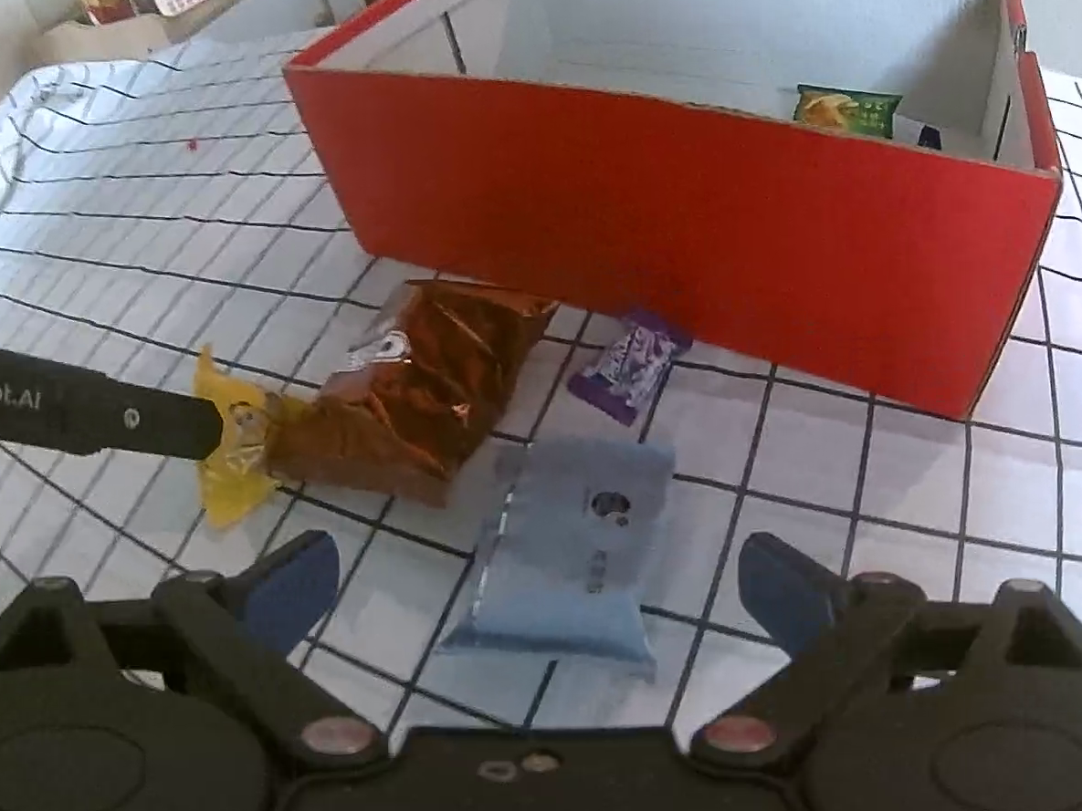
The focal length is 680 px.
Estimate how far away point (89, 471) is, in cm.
27.1
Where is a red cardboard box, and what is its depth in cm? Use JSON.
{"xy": [573, 124], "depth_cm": 19.2}
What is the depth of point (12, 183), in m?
0.539
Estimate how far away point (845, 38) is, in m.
0.309
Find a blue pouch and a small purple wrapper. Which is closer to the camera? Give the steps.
Blue pouch: pixel (589, 532), depth ≈ 20.1 cm
Small purple wrapper: pixel (629, 371), depth ≈ 24.2 cm
Comparison: 20.1 < 24.2
Closer: blue pouch
